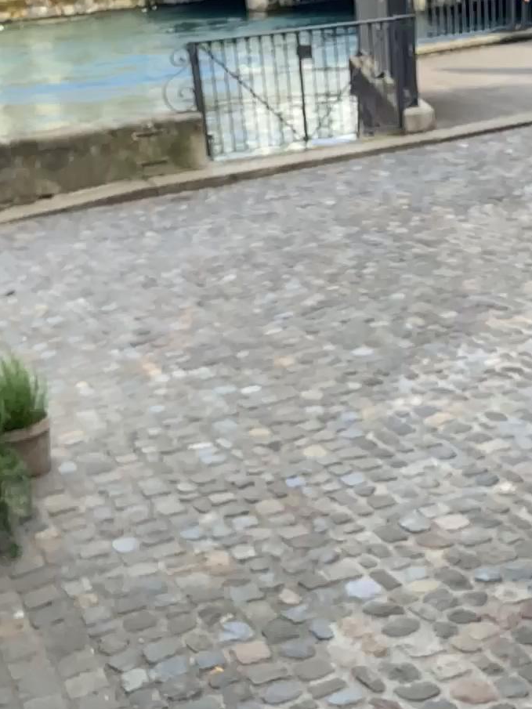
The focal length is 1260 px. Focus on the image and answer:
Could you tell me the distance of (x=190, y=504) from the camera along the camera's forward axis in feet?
13.1

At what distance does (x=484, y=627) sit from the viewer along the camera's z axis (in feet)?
9.82

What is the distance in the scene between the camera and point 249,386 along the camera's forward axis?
196 inches

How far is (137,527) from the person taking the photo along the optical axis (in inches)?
152

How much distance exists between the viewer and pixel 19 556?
3.82 m

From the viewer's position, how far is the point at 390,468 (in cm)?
407

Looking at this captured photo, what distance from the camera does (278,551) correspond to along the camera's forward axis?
356 centimetres

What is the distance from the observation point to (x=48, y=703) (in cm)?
293
